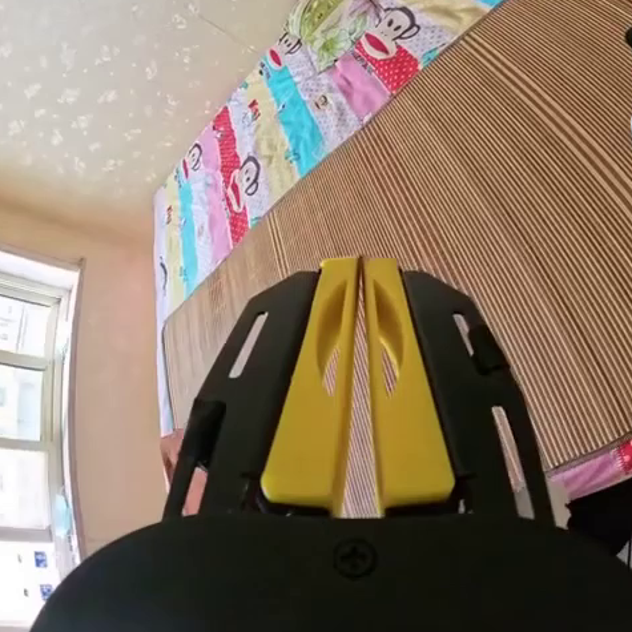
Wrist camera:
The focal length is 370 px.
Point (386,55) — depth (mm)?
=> Close to 844 mm.
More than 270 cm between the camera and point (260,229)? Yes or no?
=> No.
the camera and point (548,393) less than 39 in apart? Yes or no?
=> Yes.
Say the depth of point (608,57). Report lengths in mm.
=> 430 mm, roughly.
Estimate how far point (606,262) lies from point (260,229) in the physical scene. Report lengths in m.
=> That's roughly 0.926 m.
